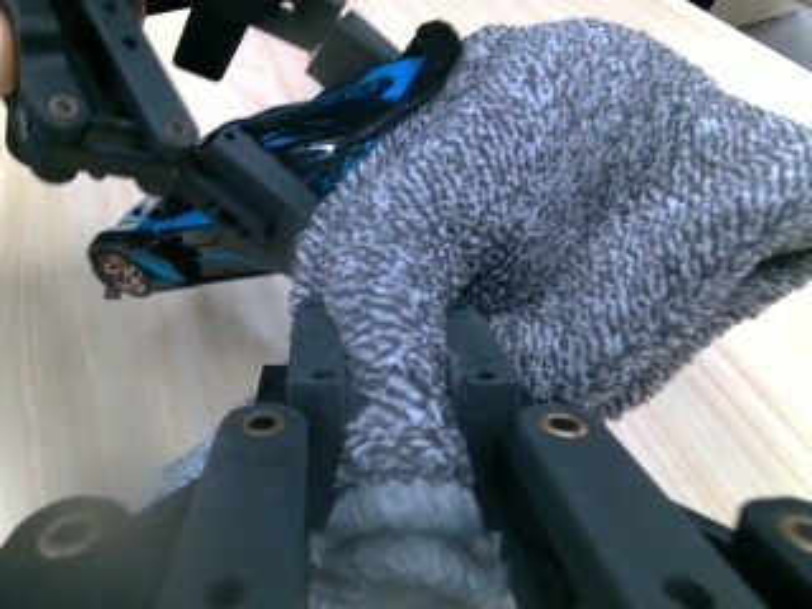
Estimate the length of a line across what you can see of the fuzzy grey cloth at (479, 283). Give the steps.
Actual span ≈ 6.3 cm
Endpoints: (360, 167), (612, 414)
Apparent span = √((612 − 360)² + (414 − 167)²) = 353 px
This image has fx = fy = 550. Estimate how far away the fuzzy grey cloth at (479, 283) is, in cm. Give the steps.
Depth = focal length × actual span / apparent span = 550 × 6.3 / 353 = 9.8 cm
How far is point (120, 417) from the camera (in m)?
0.229
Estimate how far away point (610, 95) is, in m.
0.097
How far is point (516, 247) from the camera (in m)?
0.097
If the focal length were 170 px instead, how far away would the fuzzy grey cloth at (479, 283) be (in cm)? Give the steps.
Depth = focal length × actual span / apparent span = 170 × 6.3 / 353 = 3.0 cm
